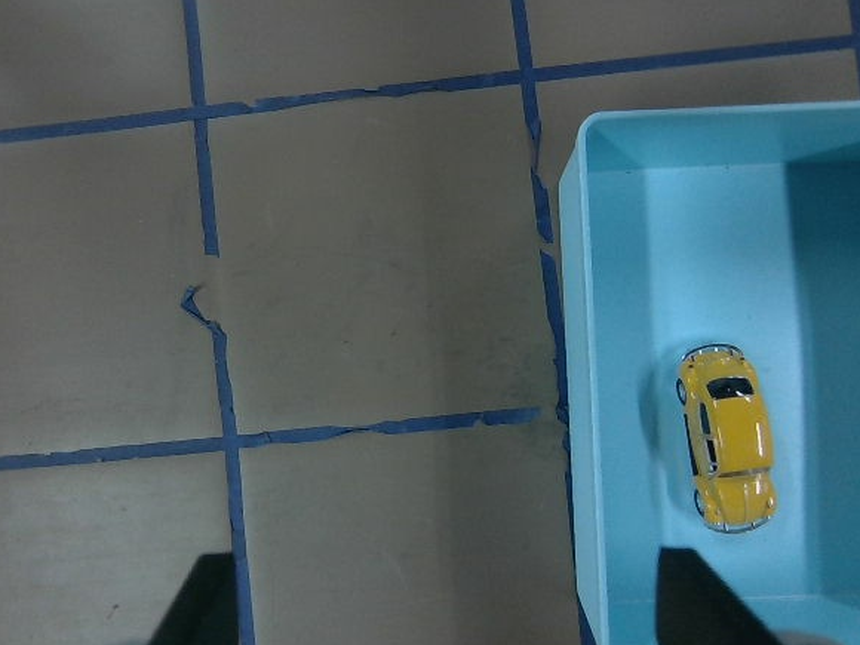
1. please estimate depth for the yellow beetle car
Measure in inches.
Its depth is about 17.3 inches.
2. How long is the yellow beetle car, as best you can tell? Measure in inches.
That's around 4.9 inches.
